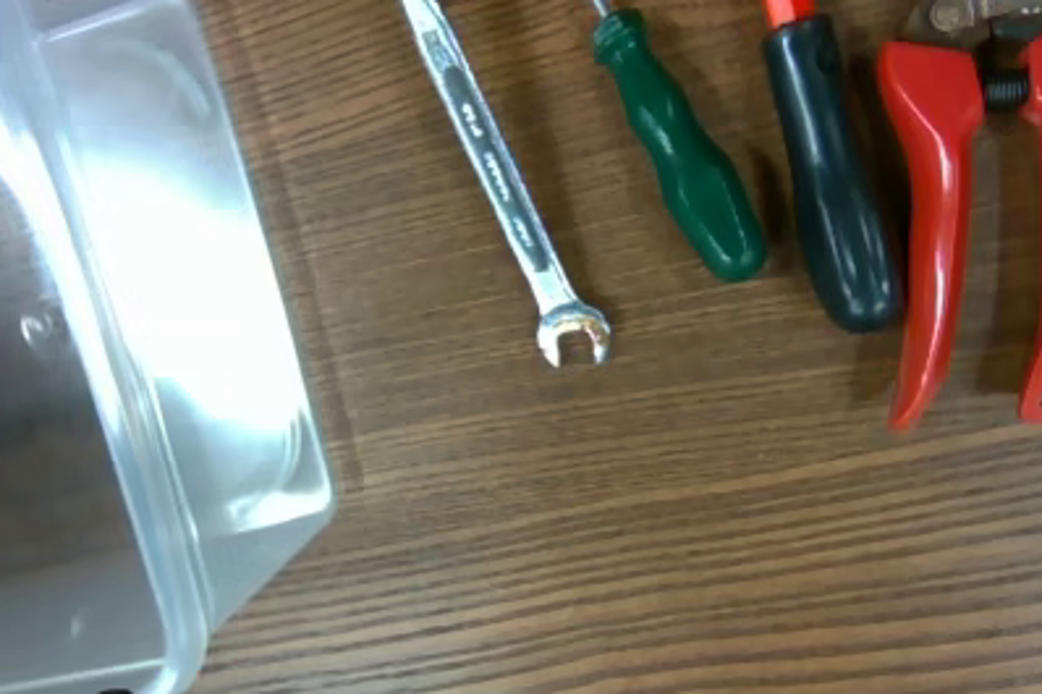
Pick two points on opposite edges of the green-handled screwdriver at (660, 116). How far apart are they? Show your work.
True size ≈ 1.6 cm
Opposite edges: (634, 130), (691, 102)
Apparent size = √((691 - 634)² + (130 - 102)²) = 64 px
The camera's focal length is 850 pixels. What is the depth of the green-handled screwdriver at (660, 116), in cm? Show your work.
Distance = focal length · true size / apparent size = 850 · 1.6 / 64 = 21.2 cm
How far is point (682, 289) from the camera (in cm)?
23.3
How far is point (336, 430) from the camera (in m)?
0.259
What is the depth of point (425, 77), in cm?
23.4
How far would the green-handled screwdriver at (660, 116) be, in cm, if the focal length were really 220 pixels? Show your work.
Distance = focal length · true size / apparent size = 220 · 1.6 / 64 = 5.5 cm
